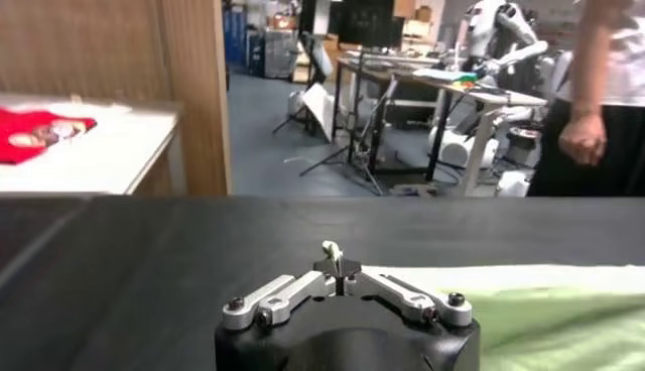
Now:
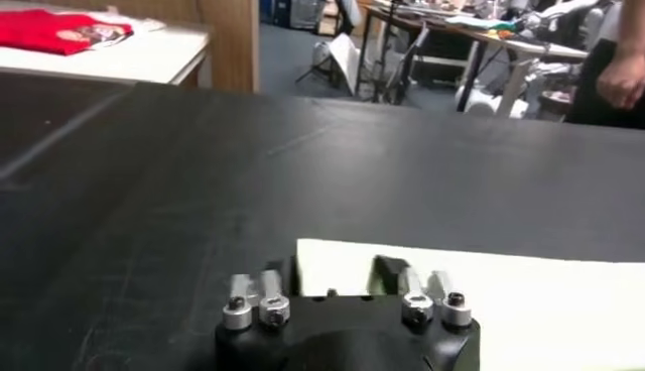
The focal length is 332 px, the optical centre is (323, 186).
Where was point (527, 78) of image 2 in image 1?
[494, 122]
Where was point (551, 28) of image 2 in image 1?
[510, 72]
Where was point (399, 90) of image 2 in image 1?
[374, 138]
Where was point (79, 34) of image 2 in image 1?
[33, 138]
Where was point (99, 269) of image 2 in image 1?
out of view
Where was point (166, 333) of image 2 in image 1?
out of view
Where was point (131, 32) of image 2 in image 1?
[93, 125]
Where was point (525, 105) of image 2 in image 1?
[496, 143]
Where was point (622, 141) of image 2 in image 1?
[594, 216]
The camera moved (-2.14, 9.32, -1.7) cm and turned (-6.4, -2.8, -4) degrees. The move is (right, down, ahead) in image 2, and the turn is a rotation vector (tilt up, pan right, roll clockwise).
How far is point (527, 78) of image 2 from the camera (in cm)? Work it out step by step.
In image 1: (494, 122)
Lens distortion: small
With the camera's turn undone = (494, 122) rotated by (6.4, 2.8, 4) degrees = (526, 94)
Disparity in y = 94 - 78 = 16 px
Pixels from centre = 94 - 186 = -92 px
Depth = (focal length * move down - pixels from centre * move ahead) / disparity = (332 * 9.32 - (-92) * (-1.7)) / 16 = (3094.24 - 156.4) / 16 = 2937.84 / 16 = 183.6 cm
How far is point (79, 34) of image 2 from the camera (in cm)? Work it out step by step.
In image 1: (33, 138)
Lens distortion: small
With the camera's turn undone = (33, 138) rotated by (6.4, 2.8, 4) degrees = (59, 83)
Disparity in y = 83 - 34 = 49 px
Pixels from centre = 83 - 186 = -103 px
Depth = (focal length * move down - pixels from centre * move ahead) / disparity = (332 * 9.32 - (-103) * (-1.7)) / 49 = (3094.24 - 175.1) / 49 = 2919.14 / 49 = 59.6 cm
